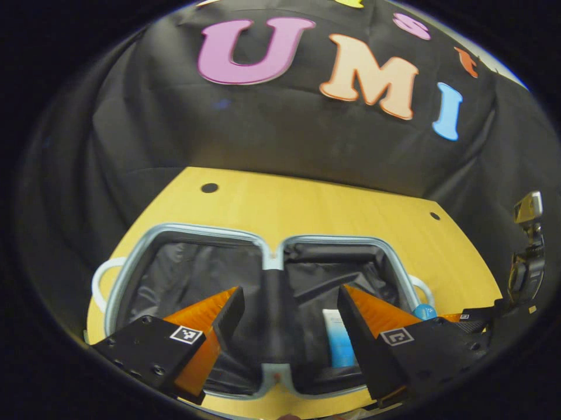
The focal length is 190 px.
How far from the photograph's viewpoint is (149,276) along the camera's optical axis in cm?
22.7

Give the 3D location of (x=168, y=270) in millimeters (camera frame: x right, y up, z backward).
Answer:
(-182, -108, -245)

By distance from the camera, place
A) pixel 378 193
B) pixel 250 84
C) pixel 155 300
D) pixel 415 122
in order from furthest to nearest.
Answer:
pixel 378 193 > pixel 415 122 > pixel 250 84 > pixel 155 300

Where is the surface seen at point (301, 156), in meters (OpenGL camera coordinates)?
(0.064, 0.189, -0.557)

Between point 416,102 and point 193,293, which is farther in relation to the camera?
point 416,102

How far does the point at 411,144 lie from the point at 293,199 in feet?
1.574

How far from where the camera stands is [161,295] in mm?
207

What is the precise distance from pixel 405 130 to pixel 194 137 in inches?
26.97

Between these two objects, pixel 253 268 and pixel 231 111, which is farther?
pixel 231 111

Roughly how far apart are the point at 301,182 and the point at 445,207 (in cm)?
71.4

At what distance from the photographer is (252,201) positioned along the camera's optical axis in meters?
0.485

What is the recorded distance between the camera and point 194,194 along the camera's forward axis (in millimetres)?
477

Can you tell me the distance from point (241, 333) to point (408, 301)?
25.8 centimetres

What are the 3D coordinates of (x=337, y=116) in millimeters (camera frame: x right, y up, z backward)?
(156, 305, -452)

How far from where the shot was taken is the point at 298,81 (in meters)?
0.381

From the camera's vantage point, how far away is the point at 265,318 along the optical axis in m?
0.182

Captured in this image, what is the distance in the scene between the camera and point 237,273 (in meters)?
0.254

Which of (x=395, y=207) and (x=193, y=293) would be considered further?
(x=395, y=207)

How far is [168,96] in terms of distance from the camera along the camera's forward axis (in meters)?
0.385

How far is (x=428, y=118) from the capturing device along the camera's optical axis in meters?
0.421

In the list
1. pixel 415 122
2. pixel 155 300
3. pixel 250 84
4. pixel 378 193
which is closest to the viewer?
pixel 155 300

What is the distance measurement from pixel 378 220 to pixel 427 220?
0.256 metres

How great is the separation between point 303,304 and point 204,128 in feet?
1.868
